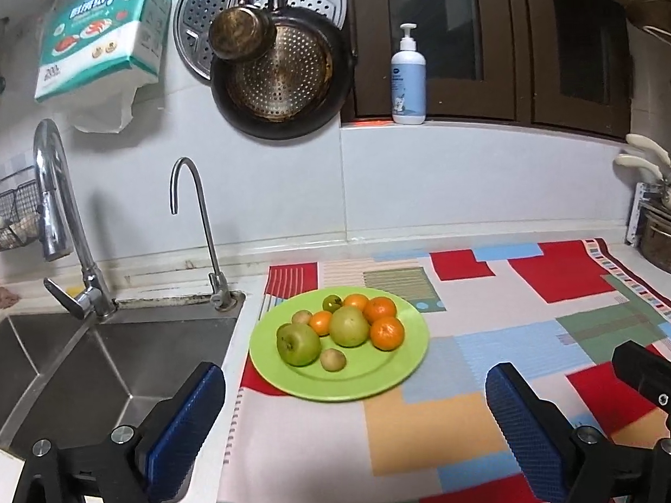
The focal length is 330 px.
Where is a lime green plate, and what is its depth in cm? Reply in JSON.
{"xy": [375, 381], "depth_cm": 33.7}
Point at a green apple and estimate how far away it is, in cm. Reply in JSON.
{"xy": [297, 344], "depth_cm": 36.1}
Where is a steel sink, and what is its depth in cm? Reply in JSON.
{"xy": [87, 365], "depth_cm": 40.3}
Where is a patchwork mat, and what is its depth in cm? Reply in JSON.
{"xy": [467, 424], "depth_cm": 29.2}
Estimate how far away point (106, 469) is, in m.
0.049
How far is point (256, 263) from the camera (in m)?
0.603
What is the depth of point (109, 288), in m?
0.587
